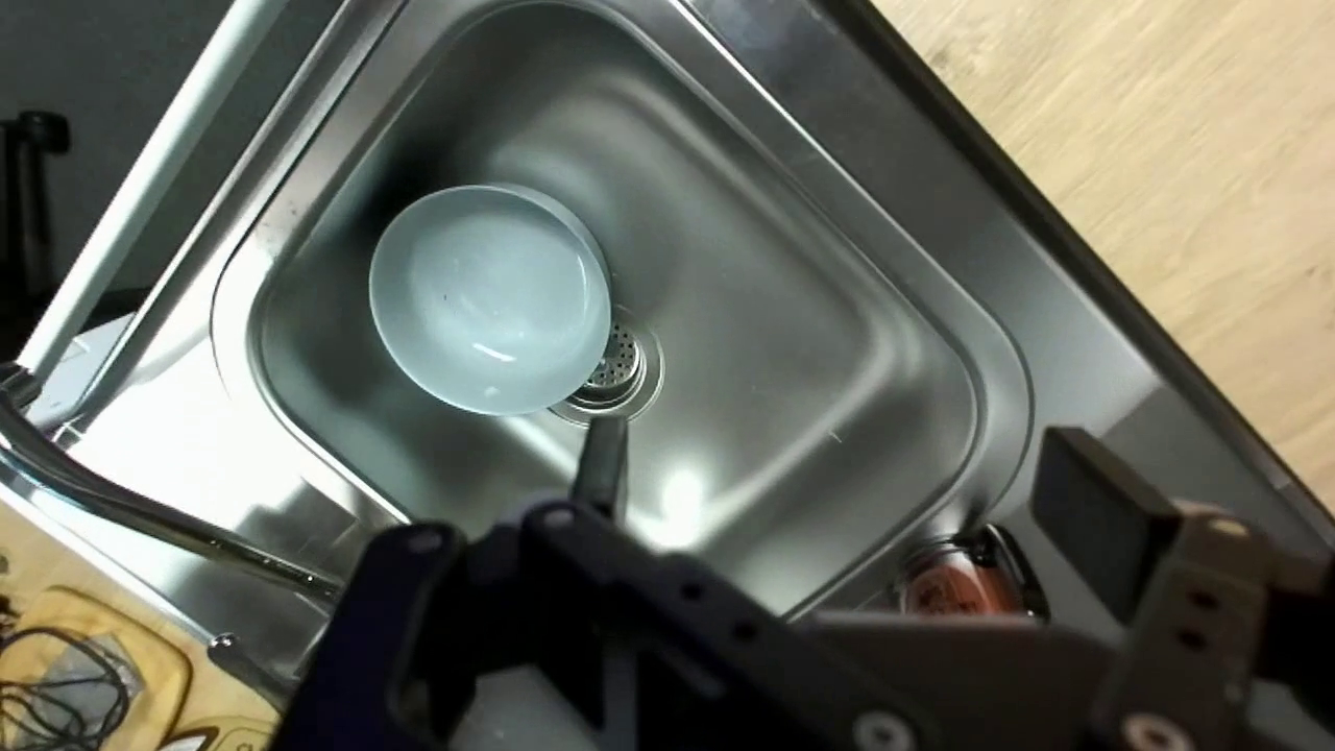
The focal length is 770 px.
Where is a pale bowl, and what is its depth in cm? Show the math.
Location: (490, 301)
Edges: (372, 317), (609, 283)
Span in the image = √((609 − 372)² + (317 − 283)²) = 239 px
Actual span ≈ 17.7 cm
Depth = focal length × actual span / span in the image = 770 × 17.7 / 239 = 57.0 cm
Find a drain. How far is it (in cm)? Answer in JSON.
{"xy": [616, 361], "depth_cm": 64.5}
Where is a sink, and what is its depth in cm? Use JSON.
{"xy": [751, 313], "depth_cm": 61.4}
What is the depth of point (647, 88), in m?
0.54
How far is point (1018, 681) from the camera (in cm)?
8.7
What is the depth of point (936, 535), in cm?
50.3
